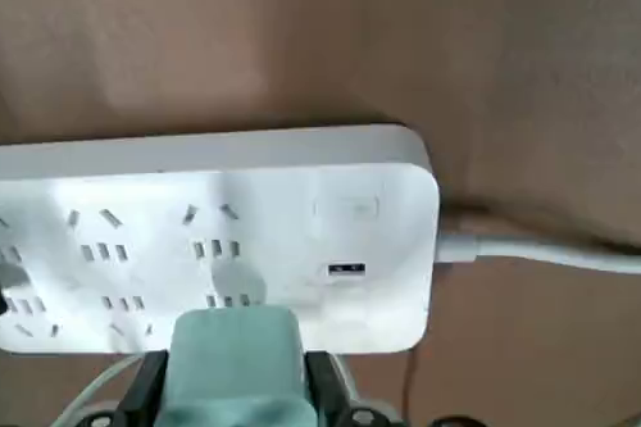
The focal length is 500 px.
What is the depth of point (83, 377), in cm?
26.3
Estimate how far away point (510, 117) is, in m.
0.168
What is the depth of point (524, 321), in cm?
22.2
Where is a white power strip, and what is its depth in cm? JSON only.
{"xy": [307, 187], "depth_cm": 15.4}
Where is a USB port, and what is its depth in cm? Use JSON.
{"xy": [346, 269], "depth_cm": 17.1}
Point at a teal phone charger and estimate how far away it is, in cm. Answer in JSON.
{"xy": [236, 400], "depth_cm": 12.6}
